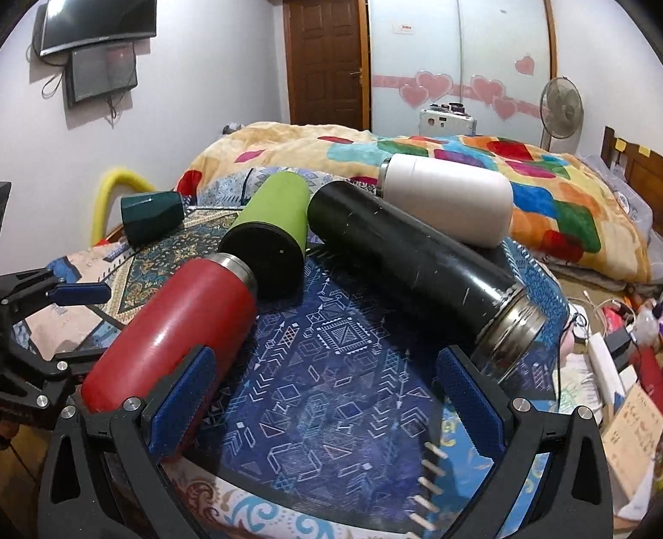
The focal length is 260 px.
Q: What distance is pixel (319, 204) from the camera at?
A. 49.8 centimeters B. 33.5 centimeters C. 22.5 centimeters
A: C.
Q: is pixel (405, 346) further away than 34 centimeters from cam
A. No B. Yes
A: A.
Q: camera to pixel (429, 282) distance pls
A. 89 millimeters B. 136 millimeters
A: B.
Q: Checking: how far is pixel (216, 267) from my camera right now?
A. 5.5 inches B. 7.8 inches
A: A.
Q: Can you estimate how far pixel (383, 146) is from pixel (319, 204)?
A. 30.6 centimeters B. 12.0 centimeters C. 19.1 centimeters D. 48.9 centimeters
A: D.
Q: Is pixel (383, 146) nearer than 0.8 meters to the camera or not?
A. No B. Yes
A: B.
